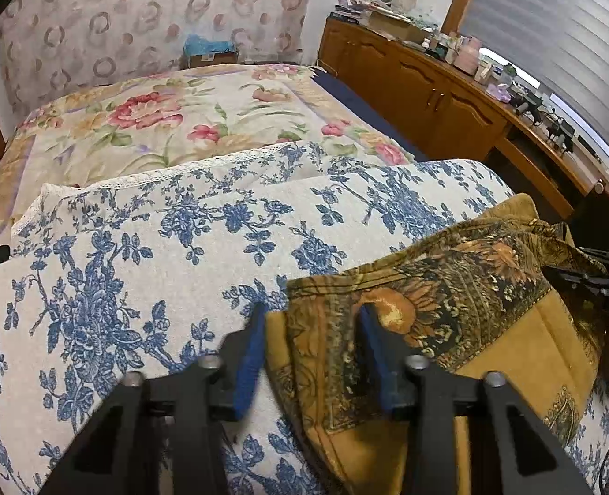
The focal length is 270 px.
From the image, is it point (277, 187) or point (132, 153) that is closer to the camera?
point (277, 187)

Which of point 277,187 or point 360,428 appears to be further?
point 277,187

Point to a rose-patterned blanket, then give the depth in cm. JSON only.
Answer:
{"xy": [163, 124], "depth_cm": 66.4}

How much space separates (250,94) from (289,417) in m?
0.994

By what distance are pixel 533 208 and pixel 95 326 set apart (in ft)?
1.218

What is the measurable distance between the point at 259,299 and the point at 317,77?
1.229 meters

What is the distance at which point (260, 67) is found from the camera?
1.030 meters

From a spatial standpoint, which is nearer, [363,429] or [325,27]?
[363,429]

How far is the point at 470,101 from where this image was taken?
957 millimetres

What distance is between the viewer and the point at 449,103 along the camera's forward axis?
105.6 cm

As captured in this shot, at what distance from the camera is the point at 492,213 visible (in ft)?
0.653

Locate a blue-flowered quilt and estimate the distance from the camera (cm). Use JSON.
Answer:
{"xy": [141, 278], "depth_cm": 13.1}

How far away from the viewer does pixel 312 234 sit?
0.582ft

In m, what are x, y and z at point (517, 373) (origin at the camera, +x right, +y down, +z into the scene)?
(0.123, 0.075, 0.109)

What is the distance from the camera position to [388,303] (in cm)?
12.4

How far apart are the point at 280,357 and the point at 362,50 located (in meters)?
1.860

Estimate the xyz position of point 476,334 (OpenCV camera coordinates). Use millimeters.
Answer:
(89, 46, 115)

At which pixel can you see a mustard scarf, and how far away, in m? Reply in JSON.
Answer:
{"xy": [472, 313], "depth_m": 0.118}

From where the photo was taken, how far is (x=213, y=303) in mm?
134

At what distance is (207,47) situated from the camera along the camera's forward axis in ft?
4.090
